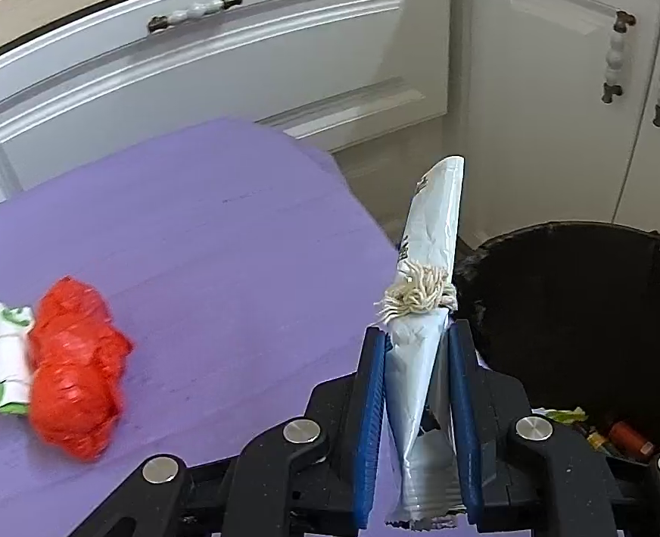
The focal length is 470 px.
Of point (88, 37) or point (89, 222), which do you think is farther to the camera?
point (88, 37)

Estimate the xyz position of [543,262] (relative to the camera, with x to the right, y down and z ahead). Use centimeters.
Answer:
(17.7, -0.3, 35.8)

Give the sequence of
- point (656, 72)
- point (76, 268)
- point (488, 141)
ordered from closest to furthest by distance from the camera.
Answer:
1. point (76, 268)
2. point (656, 72)
3. point (488, 141)

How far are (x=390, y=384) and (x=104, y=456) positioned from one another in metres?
0.151

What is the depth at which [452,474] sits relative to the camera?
0.309 feet

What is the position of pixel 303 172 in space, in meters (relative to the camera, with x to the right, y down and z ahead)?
(-0.019, -0.065, 0.313)

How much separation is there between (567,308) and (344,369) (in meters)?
0.268

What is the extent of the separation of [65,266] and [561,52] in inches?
23.50

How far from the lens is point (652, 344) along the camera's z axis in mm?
335

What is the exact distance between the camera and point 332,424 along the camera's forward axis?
3.47 inches

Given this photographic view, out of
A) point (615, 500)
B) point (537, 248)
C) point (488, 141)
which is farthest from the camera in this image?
point (488, 141)

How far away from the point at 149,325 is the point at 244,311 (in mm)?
54

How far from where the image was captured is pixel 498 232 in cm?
82.2

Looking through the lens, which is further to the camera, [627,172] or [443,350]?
[627,172]

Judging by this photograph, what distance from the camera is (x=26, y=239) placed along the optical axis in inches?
11.99

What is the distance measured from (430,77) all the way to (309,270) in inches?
22.43

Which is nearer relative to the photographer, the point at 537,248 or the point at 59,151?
the point at 537,248

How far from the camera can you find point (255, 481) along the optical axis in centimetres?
7.0

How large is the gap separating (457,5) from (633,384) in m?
0.600

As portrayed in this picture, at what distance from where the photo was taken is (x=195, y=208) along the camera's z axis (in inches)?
11.70

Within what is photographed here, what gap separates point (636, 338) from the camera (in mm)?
346

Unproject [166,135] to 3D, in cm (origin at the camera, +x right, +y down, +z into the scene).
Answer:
(-14.8, -11.2, 38.2)

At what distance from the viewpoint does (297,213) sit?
0.912 ft
